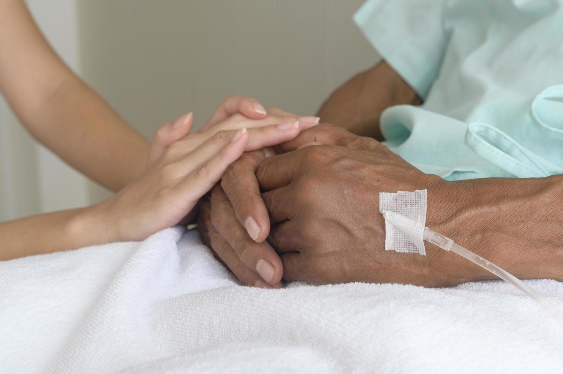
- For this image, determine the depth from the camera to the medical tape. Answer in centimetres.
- 57.2 cm
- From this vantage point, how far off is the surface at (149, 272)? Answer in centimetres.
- 60.9 cm
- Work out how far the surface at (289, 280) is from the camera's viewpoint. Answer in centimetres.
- 63.0 cm
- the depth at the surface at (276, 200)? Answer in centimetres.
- 63.6 cm
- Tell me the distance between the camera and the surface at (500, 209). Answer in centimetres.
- 56.7 cm
